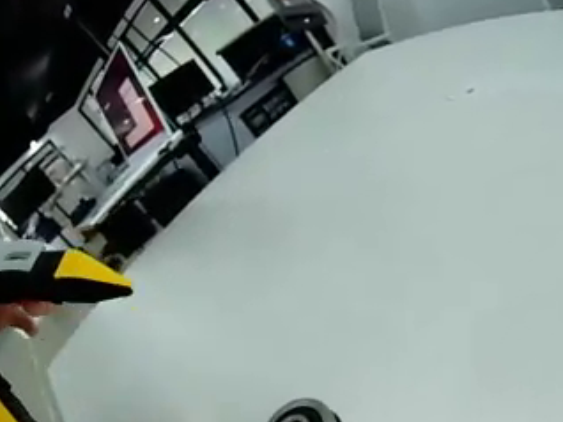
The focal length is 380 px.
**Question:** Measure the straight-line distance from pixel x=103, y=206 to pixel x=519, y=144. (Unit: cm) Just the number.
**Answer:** 67.4

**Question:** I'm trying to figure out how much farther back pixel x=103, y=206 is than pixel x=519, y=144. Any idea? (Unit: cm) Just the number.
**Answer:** 38.4

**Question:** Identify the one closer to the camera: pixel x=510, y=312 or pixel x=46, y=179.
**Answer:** pixel x=510, y=312

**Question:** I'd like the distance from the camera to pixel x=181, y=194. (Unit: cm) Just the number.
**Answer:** 263.7

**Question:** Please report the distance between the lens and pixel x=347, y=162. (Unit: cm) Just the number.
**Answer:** 44.5

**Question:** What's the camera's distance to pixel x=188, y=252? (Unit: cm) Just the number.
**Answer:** 49.5

